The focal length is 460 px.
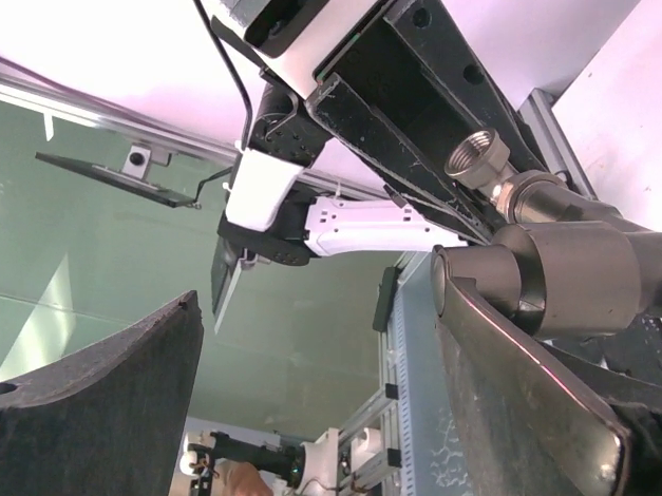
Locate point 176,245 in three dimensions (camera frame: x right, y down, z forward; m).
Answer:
(-0.513, -0.009, 1.508)

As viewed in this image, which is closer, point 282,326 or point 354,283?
point 354,283

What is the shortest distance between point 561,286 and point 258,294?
1514 mm

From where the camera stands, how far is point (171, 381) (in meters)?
0.114

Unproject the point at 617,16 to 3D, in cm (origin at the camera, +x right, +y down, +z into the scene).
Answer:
(38.8, -31.4, 61.4)

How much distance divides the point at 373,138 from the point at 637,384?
15.4 centimetres

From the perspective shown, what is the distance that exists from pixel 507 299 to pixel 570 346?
0.433 metres

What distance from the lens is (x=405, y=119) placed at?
22.4 cm

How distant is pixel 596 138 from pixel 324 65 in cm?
47.7

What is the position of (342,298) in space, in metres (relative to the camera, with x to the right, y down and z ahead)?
(0.040, 0.175, 1.596)

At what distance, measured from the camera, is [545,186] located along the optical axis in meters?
0.184

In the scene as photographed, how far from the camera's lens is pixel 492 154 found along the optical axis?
19.1 centimetres

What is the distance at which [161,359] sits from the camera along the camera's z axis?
107mm

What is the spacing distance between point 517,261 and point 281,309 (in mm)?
1537

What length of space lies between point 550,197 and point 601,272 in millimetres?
63

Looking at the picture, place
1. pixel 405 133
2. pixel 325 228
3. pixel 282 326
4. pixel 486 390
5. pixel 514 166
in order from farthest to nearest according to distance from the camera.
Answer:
pixel 282 326 → pixel 325 228 → pixel 405 133 → pixel 514 166 → pixel 486 390

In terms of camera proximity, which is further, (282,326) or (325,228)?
(282,326)

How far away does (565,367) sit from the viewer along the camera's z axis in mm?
86

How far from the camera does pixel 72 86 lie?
733 millimetres

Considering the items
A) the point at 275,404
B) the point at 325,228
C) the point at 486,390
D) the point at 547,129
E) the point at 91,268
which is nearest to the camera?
the point at 486,390

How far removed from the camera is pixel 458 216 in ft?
0.681

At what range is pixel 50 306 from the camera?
1.629 meters
